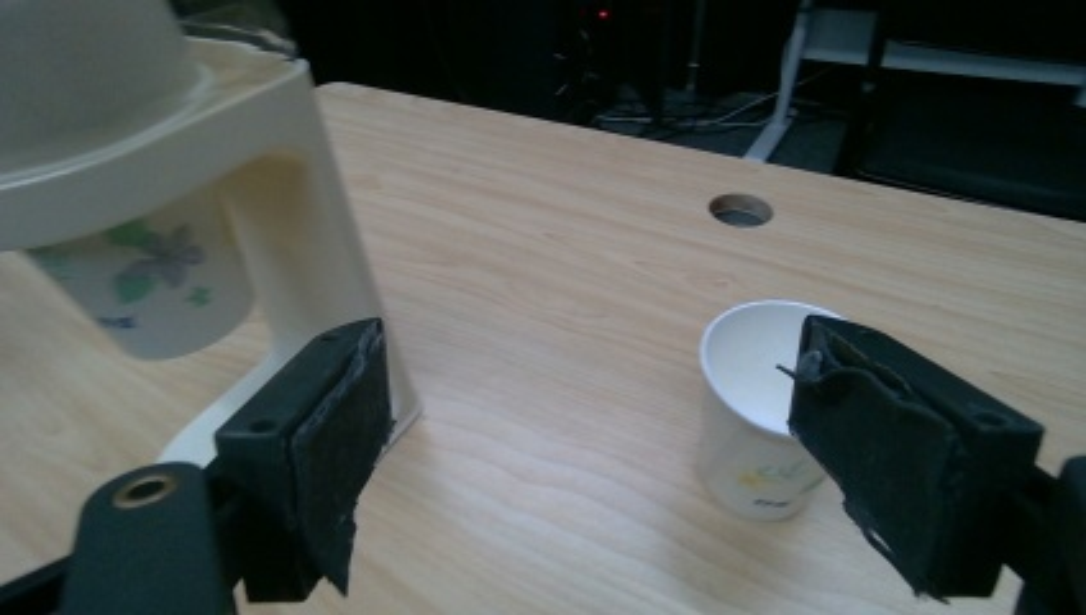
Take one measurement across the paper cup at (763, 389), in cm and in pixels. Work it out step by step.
Physical size ~ 9.8 cm
Edges: (753, 518), (770, 301)
Apparent size = sqrt((770 - 753)**2 + (518 - 301)**2) = 218 px
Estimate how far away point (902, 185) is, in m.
0.929
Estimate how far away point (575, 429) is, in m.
0.298
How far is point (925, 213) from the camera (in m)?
0.427
